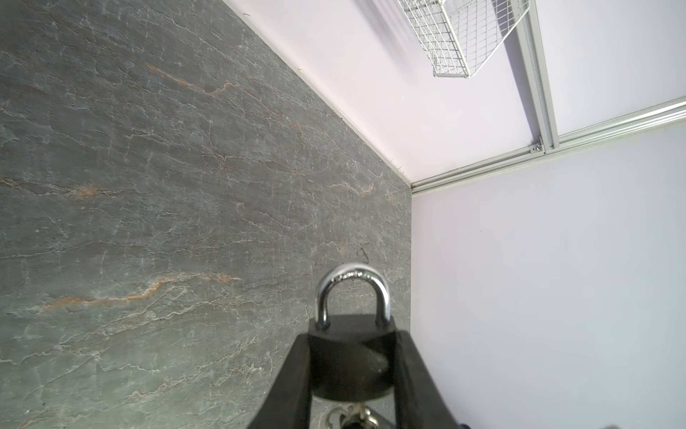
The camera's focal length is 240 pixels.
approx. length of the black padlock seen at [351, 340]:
5 cm
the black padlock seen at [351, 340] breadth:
3 cm
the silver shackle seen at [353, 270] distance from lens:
8 cm
